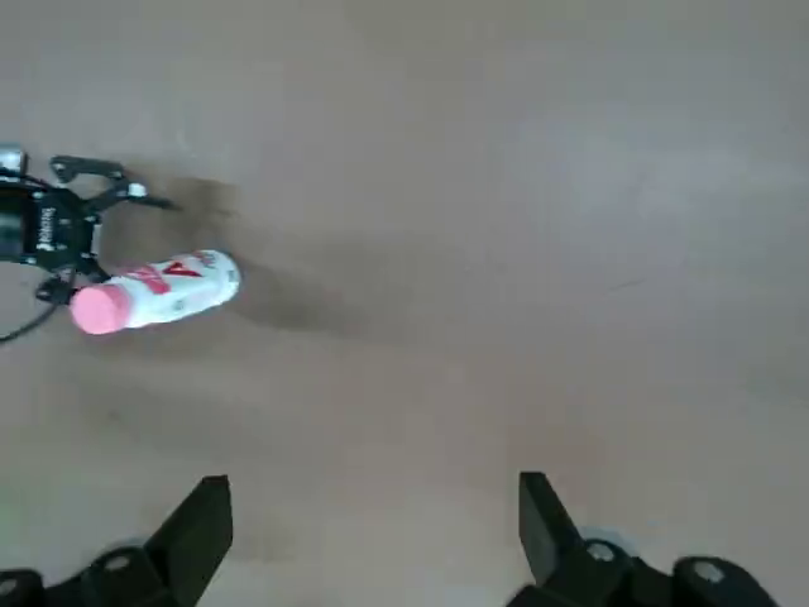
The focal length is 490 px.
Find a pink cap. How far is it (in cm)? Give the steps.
Location: (99, 309)
Opposite edges: (98, 286), (104, 333)
Size in pixels = √((104 − 98)² + (333 − 286)²) = 47 px
True size ≈ 3.6 cm
Depth = focal length × true size / size in pixels = 490 × 3.6 / 47 = 37.5 cm
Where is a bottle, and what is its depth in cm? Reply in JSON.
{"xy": [167, 291], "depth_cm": 43.0}
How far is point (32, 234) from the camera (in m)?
0.439
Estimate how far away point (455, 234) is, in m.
0.535
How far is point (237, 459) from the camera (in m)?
0.629
